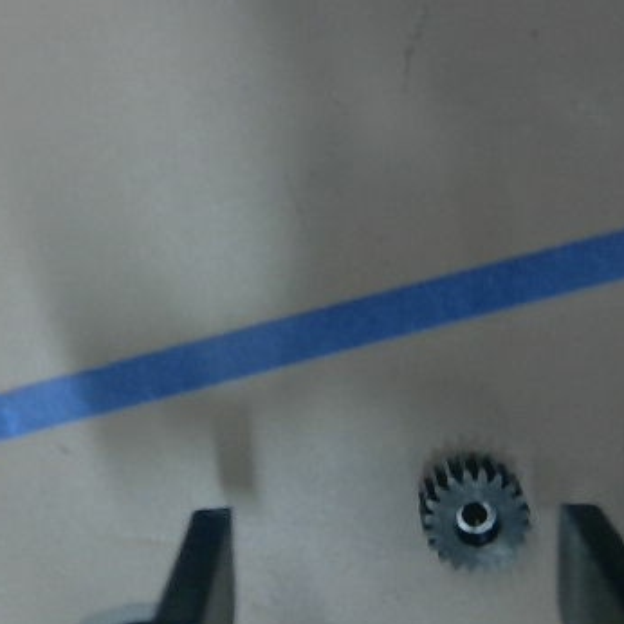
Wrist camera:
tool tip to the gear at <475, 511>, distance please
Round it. 2 centimetres
